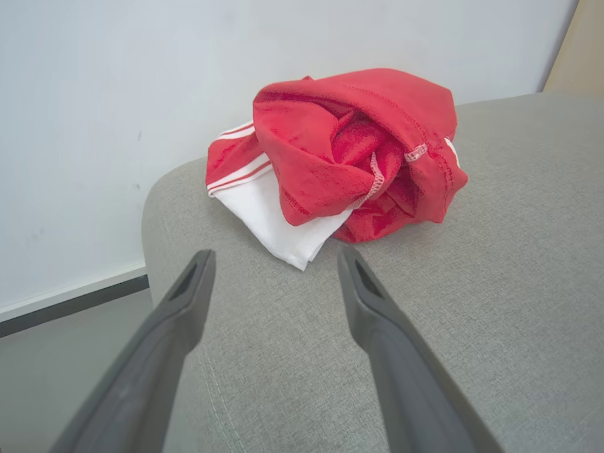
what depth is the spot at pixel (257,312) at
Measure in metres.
About 0.242 metres
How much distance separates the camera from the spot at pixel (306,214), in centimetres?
About 23.0 centimetres
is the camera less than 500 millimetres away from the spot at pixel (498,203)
Yes
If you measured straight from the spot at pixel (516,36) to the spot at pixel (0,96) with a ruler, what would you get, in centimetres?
About 110.8 centimetres
